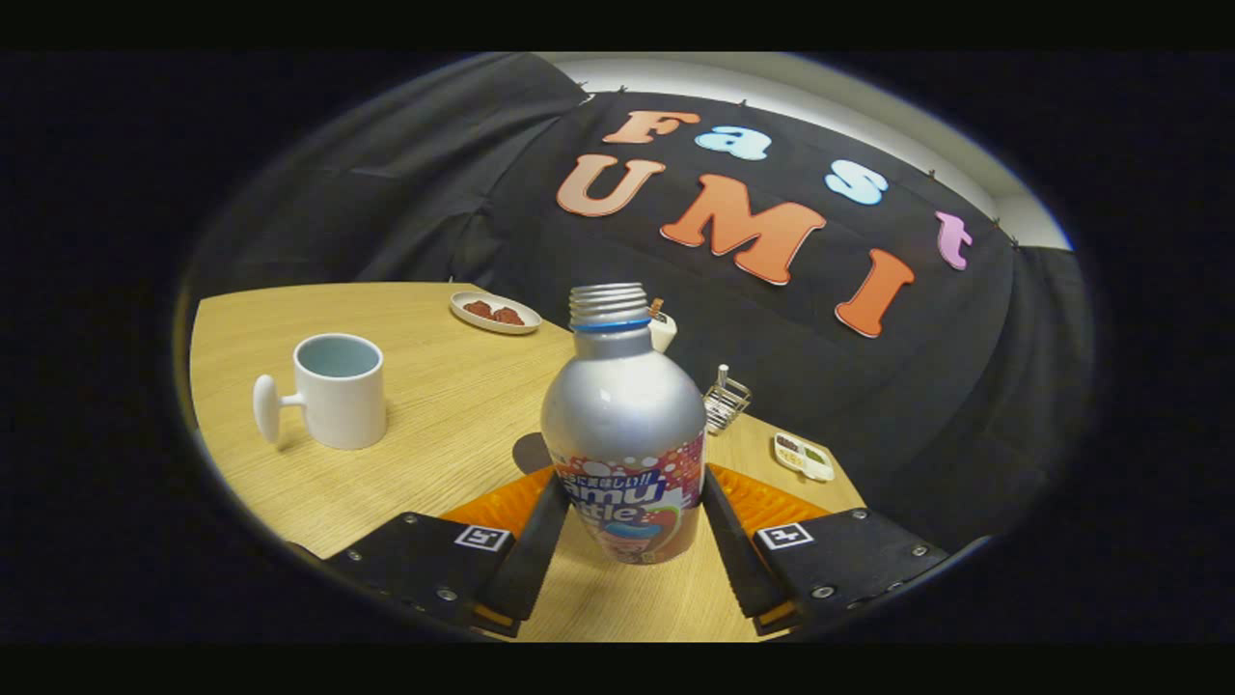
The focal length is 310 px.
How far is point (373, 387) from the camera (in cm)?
17.7
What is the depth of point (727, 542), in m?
0.088
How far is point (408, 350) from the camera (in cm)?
35.7
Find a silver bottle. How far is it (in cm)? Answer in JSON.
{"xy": [623, 418], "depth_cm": 10.2}
